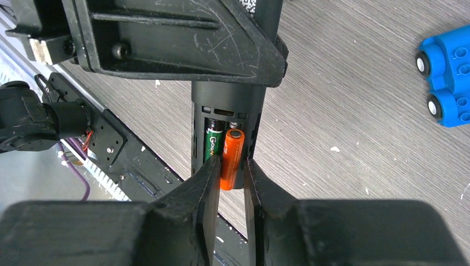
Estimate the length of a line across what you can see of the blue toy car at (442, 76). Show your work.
Real span ≈ 9.0 cm
Endpoints: (442, 34), (442, 124)
Apparent span = 124 − 34 = 90 px
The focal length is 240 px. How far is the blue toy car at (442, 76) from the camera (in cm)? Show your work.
Depth = focal length × real span / apparent span = 240 × 9.0 / 90 = 24.0 cm
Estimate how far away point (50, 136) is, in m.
0.348
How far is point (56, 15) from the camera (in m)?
0.094
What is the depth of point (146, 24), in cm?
10.1
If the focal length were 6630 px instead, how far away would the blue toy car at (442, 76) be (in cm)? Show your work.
Depth = focal length × real span / apparent span = 6630 × 9.0 / 90 = 663.0 cm
